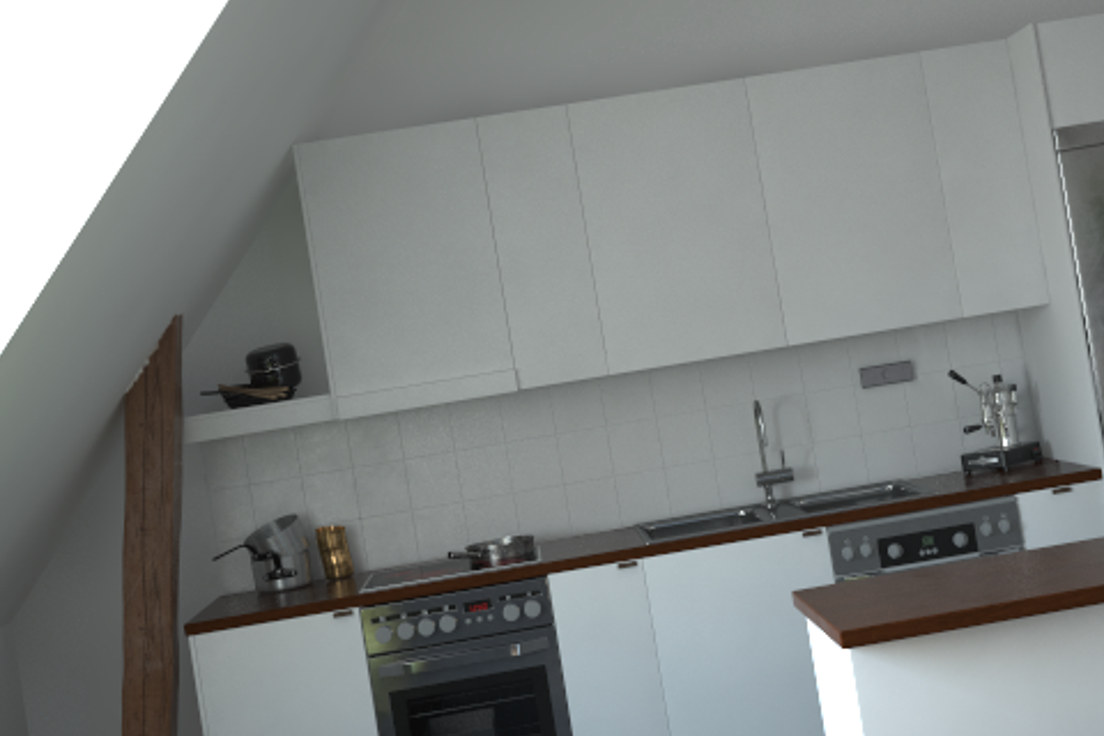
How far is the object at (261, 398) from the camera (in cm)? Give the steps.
Opposite edges: (217, 392), (296, 392)
Real size ≈ 26.6 cm
Apparent size = 296 − 217 = 79 px
Focal length ≈ 2040 px
Depth = focal length × real size / apparent size = 2040 × 26.6 / 79 = 686.9 cm
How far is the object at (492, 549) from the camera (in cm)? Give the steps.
Opposite edges: (448, 555), (536, 542)
Real size ≈ 29.4 cm
Apparent size = √((536 − 448)² + (555 − 542)²) = 89 px
Depth = focal length × real size / apparent size = 2040 × 29.4 / 89 = 673.9 cm
